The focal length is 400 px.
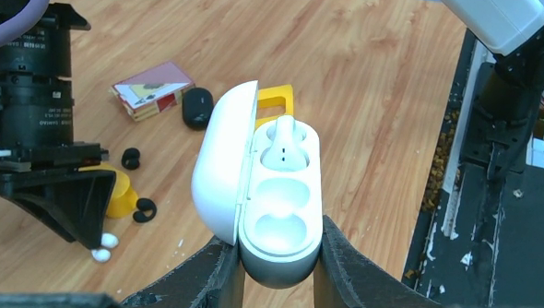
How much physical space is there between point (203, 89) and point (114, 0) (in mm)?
340

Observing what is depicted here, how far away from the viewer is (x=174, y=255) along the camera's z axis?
38.8 centimetres

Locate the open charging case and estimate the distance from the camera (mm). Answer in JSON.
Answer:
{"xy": [277, 212], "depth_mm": 115}

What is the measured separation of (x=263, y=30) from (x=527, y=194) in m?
0.44

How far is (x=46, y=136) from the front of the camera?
31.3 cm

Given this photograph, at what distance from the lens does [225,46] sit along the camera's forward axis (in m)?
0.62

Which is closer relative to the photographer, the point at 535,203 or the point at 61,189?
the point at 61,189

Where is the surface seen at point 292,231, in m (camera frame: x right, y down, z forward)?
(0.006, 0.022, 0.110)

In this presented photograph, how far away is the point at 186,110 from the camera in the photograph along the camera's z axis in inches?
19.50

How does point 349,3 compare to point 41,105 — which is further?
point 349,3

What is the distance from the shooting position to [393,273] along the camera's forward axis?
369 millimetres

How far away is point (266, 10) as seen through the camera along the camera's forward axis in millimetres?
689

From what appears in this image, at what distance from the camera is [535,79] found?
413 mm

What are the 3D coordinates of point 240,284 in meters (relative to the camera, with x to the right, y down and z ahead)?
(-0.009, 0.037, 0.112)

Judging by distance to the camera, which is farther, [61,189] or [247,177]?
[61,189]

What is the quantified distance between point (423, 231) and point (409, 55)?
304 mm

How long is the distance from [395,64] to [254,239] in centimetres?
53.6

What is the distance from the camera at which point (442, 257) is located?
0.38 metres
